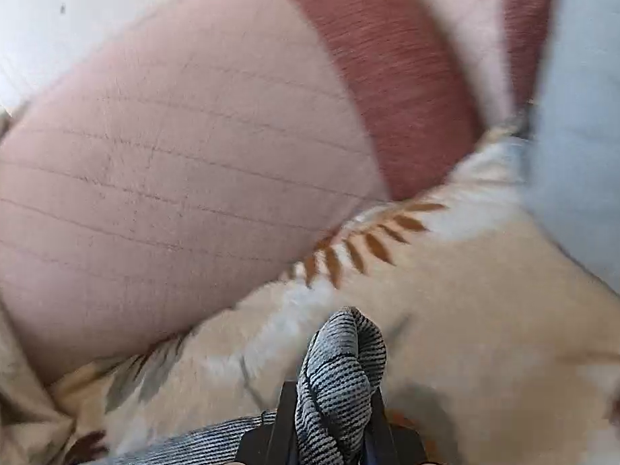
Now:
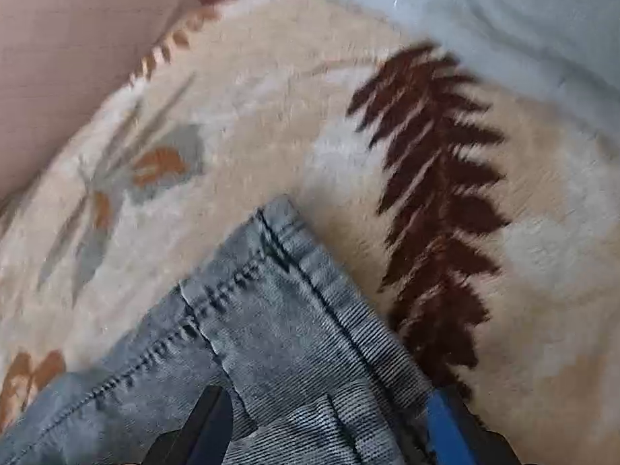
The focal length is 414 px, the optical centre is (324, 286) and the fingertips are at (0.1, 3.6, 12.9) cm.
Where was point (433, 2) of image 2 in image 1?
out of view
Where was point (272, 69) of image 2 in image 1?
[518, 344]
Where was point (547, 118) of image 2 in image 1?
out of view
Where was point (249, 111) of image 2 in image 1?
[506, 403]
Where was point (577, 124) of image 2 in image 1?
out of view
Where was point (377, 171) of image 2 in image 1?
out of view
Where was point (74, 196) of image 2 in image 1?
[235, 412]
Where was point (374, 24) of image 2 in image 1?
[618, 308]
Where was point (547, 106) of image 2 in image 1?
out of view
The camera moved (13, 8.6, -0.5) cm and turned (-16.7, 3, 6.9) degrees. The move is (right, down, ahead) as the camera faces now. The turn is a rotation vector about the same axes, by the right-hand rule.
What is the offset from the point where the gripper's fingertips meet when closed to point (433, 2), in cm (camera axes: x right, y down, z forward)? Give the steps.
Match in image 1: out of view, so can't triangulate
Depth by eye: about 15.7 cm
Right of the camera: about 5.1 cm
Down from the camera: about -13.4 cm
From the fingertips = (right, down, depth) - fingertips = (5.1, -13.4, 15.7) - (0.1, 3.6, 12.9) = (5.0, -17.0, 2.8) cm
Would closing now pinch that exact spot? no
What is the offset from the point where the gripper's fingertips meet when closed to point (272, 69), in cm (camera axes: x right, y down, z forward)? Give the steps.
Match in image 1: (518, 344)
Lens distortion: too large to triangulate
Depth by eye: about 22.4 cm
Right of the camera: about -3.2 cm
Down from the camera: about -13.1 cm
From the fingertips = (right, down, depth) - fingertips = (-3.2, -13.1, 22.4) - (0.1, 3.6, 12.9) = (-3.3, -16.7, 9.5) cm
Would closing now pinch that exact spot? no
